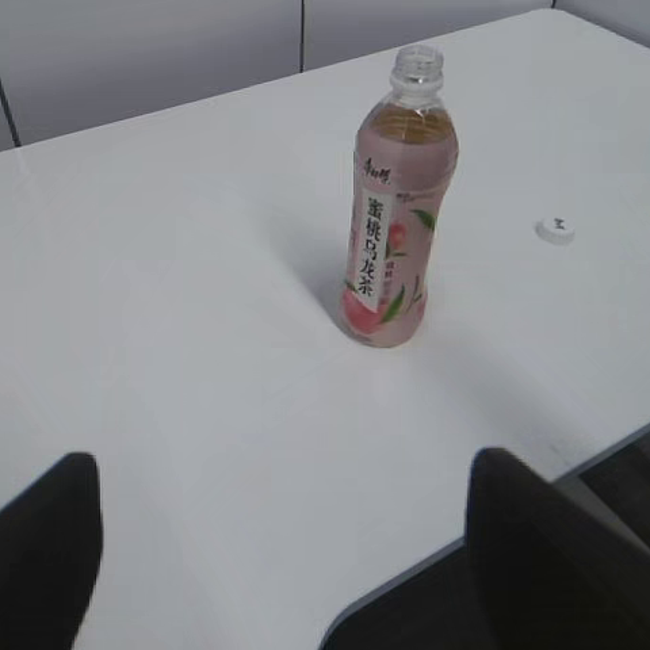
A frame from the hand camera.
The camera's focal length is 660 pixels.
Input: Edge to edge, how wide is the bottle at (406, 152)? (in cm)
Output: 5.3 cm
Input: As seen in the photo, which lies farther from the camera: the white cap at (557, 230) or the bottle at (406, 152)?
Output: The white cap
